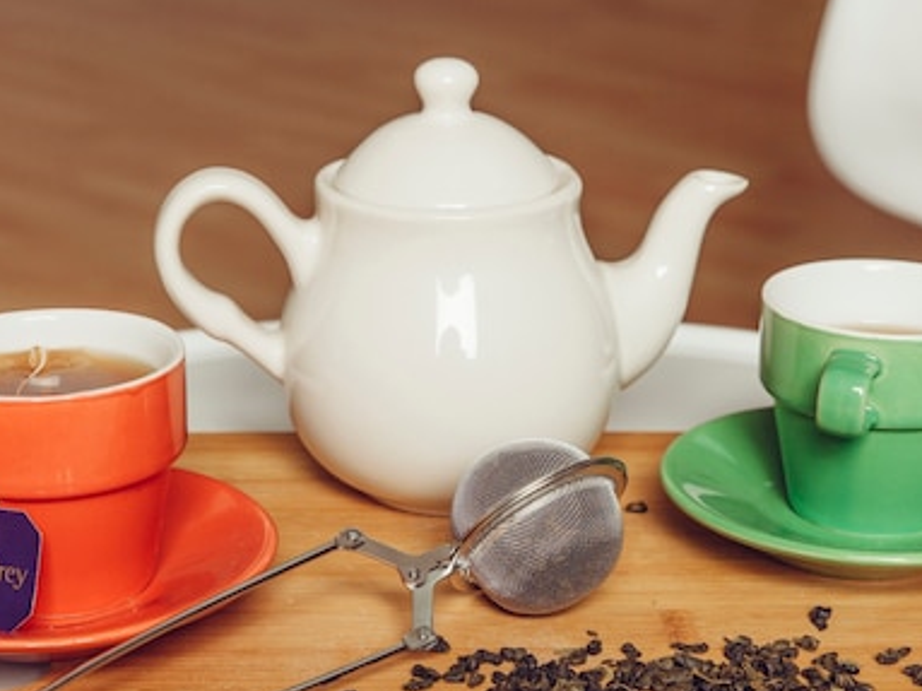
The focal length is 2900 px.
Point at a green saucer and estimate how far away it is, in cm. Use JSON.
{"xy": [769, 526], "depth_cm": 103.8}
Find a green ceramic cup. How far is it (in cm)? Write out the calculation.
Position in the image: (882, 386)
Opposite edges: (863, 533), (896, 261)
Size in pixels = √((896 − 863)² + (533 − 261)²) = 274 px
Real size ≈ 9.7 cm
Depth = focal length × real size ÷ size in pixels = 2900 × 9.7 ÷ 274 = 102.7 cm
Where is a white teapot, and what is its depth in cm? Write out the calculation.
Position in the image: (444, 294)
Opposite edges: (184, 309), (689, 280)
Size in pixels = √((689 − 184)² + (309 − 280)²) = 506 px
Real size ≈ 18.0 cm
Depth = focal length × real size ÷ size in pixels = 2900 × 18.0 ÷ 506 = 103.2 cm
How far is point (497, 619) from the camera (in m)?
0.983
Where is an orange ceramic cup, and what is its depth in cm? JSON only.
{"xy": [46, 446], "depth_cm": 94.5}
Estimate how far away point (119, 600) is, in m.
0.985
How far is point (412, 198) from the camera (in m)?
1.014
